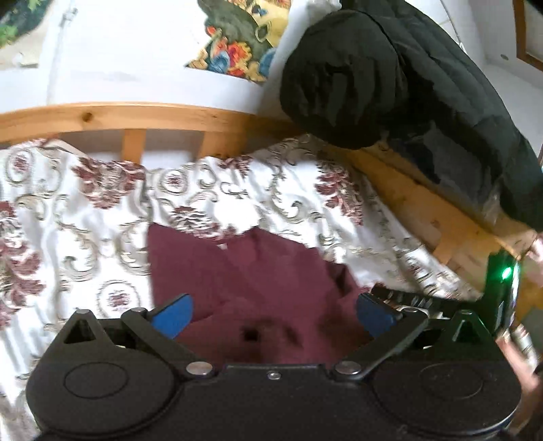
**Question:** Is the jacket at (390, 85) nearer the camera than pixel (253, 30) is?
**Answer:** Yes

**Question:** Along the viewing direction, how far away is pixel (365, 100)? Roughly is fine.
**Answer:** 40 cm from the camera.

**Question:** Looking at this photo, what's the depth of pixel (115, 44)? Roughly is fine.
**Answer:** About 34 cm.

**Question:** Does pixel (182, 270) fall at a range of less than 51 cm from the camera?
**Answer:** Yes

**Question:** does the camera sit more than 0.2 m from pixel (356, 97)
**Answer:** Yes

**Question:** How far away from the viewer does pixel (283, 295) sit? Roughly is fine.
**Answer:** 38 cm, roughly.

